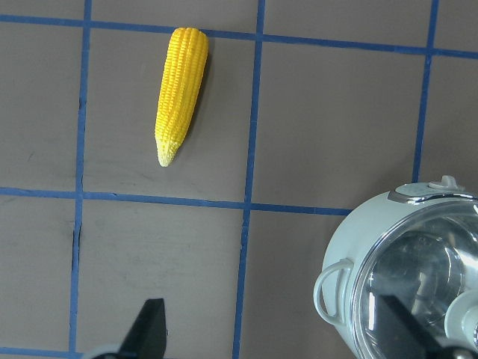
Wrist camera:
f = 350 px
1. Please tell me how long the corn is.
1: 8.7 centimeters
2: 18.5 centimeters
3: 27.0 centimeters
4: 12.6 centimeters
2
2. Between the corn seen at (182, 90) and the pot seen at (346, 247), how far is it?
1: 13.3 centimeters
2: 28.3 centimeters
2
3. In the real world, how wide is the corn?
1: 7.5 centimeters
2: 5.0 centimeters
2
